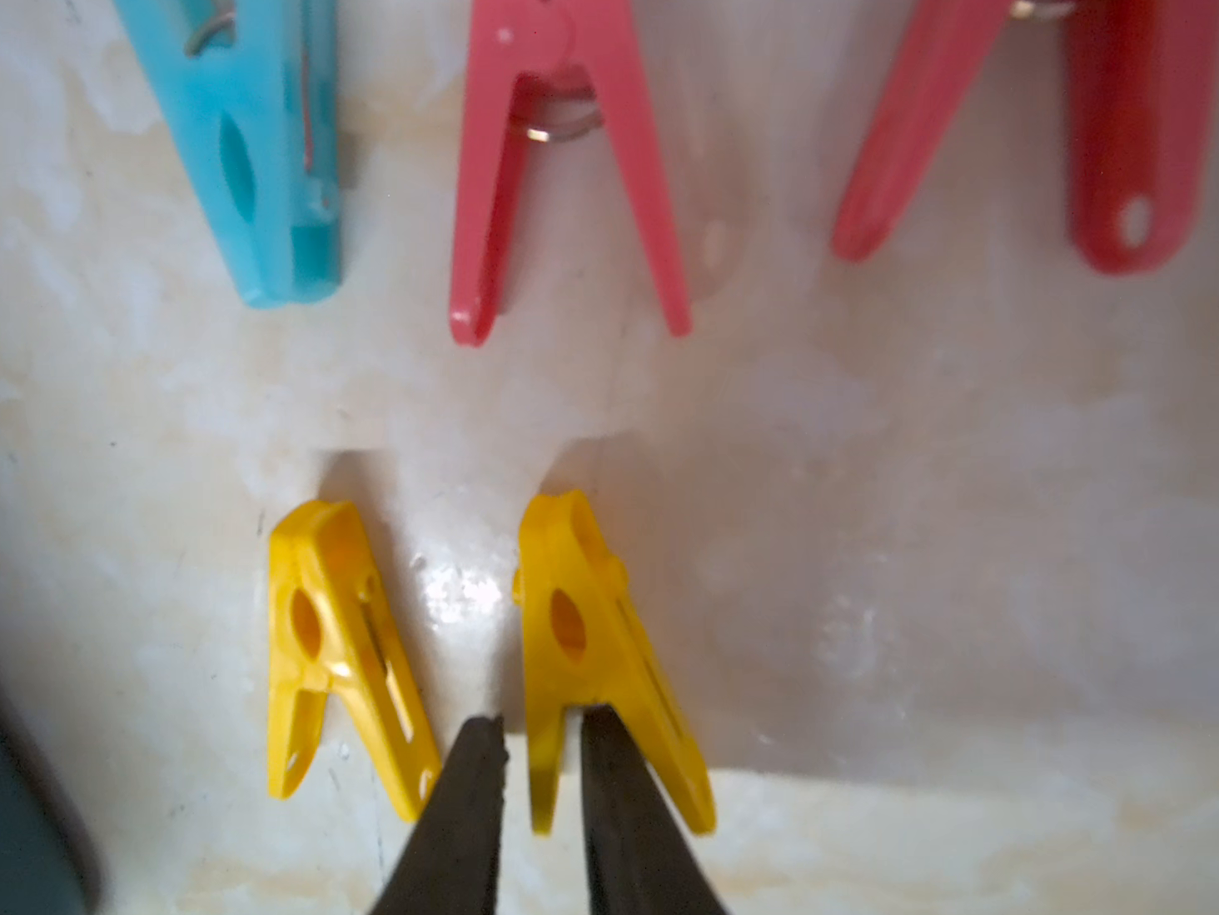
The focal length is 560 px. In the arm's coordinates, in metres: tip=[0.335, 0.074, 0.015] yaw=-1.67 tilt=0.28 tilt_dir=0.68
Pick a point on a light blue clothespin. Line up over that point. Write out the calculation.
Light blue clothespin: at (239, 68)
Where the gripper would land: (536, 761)
Gap right in the image ≈ -0.035 m
Gap up in the image ≈ 0.095 m
Image right, in the arm's axes = (cos(yaw), sin(yaw)) = (cos(-1.67), sin(-1.67)) = (-0.099, -0.995)
Image up, in the arm's axes = (-sin(yaw), cos(yaw)) = (0.995, -0.099)
Move = gap right · image right + gap up · image up = -0.035 · (-0.099, -0.995) + 0.095 · (0.995, -0.099) = (0.098, 0.025) m
New position = tip + move = (0.335, 0.074) + (0.098, 0.025) = (0.433, 0.099) m
Distance to move = √(0.098² + 0.025²) = 0.101 m
Lined up to begin with (within 0.02 m)? 0.101 ≥ 0.02, so no
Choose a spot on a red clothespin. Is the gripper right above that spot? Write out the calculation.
Red clothespin: at (555, 47)
Where the gripper would land: (536, 761)
Gap right in the image ≈ 0.003 m
Gap up in the image ≈ 0.096 m
Image right, in the arm's axes = (cos(yaw), sin(yaw)) = (cos(-1.67), sin(-1.67)) = (-0.099, -0.995)
Image up, in the arm's axes = (-sin(yaw), cos(yaw)) = (0.995, -0.099)
Move = gap right · image right + gap up · image up = 0.003 · (-0.099, -0.995) + 0.096 · (0.995, -0.099) = (0.095, -0.012) m
New position = tip + move = (0.335, 0.074) + (0.095, -0.012) = (0.430, 0.062) m
Distance to move = √(0.095² + (-0.012)²) = 0.096 m
Lined up (within 0.02 m)? 0.096 ≥ 0.02, so no
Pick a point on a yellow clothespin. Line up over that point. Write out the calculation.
Yellow clothespin: at (333, 631)
Where the gripper would land: (536, 761)
Gap right in the image ≈ -0.031 m
Gap up in the image ≈ 0.024 m
Image right, in the arm's axes = (cos(yaw), sin(yaw)) = (cos(-1.67), sin(-1.67)) = (-0.099, -0.995)
Image up, in the arm's axes = (-sin(yaw), cos(yaw)) = (0.995, -0.099)
Move = gap right · image right + gap up · image up = -0.031 · (-0.099, -0.995) + 0.024 · (0.995, -0.099) = (0.027, 0.028) m
New position = tip + move = (0.335, 0.074) + (0.027, 0.028) = (0.362, 0.102) m
Distance to move = √(0.027² + 0.028²) = 0.039 m
Lined up to begin with (within 0.02 m)? 0.039 ≥ 0.02, so no
